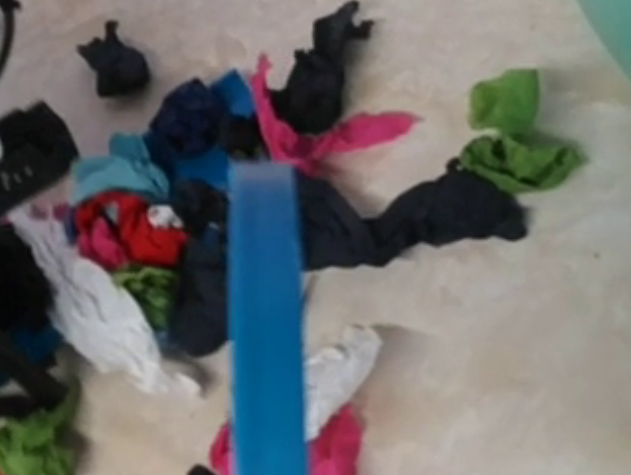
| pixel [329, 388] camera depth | 38 centimetres |
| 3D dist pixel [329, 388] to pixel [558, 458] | 9 centimetres |
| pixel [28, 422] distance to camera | 42 centimetres |
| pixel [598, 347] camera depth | 36 centimetres |
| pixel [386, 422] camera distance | 38 centimetres |
